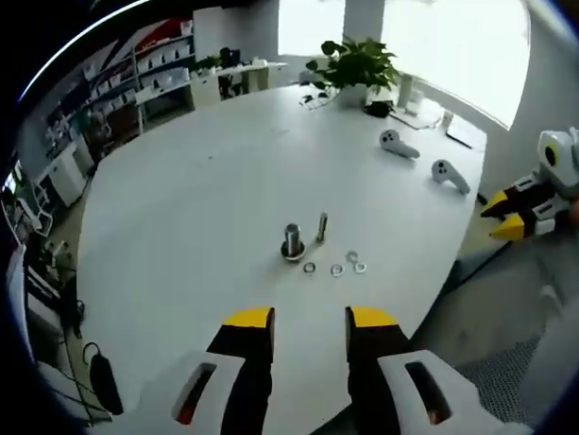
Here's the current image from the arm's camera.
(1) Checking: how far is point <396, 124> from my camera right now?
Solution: Approximately 69.1cm
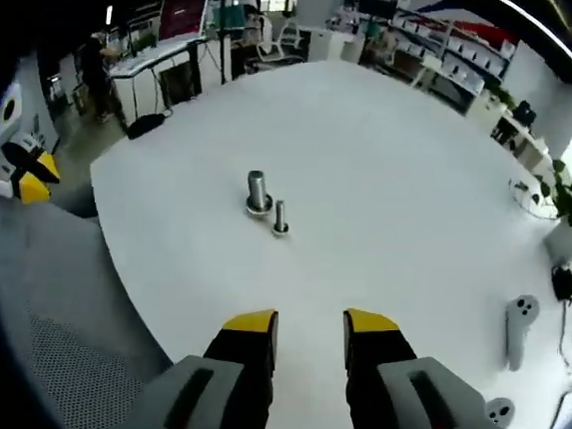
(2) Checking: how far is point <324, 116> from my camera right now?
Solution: Approximately 44.8cm
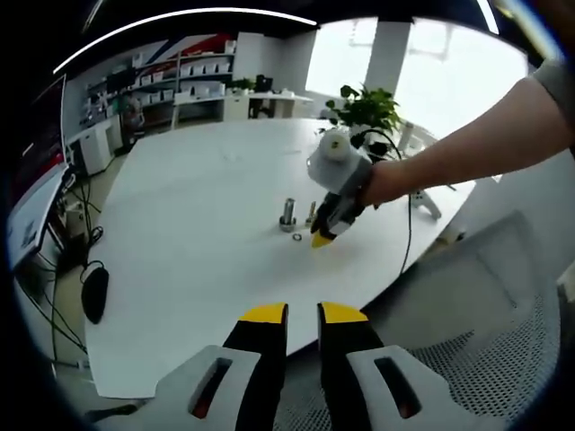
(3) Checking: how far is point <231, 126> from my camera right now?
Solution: Approximately 91.9cm
